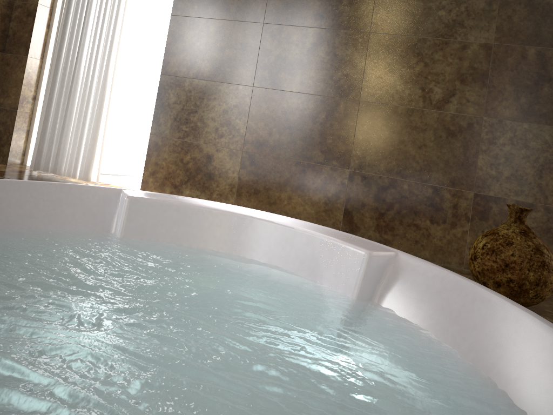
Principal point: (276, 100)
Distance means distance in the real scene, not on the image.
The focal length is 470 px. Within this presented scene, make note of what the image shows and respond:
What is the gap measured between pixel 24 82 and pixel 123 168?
0.94m

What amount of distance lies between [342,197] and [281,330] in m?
1.40

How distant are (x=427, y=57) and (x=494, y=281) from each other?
1275mm

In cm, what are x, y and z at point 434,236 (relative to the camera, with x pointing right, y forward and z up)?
(75, 222, -65)

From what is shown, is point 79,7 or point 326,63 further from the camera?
point 79,7

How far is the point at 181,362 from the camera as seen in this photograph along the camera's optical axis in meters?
0.79

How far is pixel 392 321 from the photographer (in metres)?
1.17

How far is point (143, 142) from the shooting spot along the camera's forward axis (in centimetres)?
365

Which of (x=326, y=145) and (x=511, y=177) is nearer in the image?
(x=511, y=177)

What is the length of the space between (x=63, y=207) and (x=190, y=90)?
4.05ft

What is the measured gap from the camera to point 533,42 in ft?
7.15

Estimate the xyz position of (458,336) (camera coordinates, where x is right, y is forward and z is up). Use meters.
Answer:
(0.42, 1.06, -0.54)

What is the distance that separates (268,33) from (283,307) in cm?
167

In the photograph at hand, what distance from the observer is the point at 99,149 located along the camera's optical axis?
2.80 m

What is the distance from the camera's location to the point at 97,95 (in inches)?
110

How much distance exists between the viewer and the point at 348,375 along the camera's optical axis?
0.85 m

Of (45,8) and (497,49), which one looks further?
(45,8)

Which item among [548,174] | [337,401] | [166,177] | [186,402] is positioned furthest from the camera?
[166,177]

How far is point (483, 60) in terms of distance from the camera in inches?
88.1

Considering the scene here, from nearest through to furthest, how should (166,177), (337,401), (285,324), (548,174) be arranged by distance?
(337,401) < (285,324) < (548,174) < (166,177)

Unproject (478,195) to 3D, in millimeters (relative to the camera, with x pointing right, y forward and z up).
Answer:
(943, 2182, -445)

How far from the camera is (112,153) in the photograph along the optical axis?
11.5ft

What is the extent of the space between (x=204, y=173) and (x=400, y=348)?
1724 millimetres
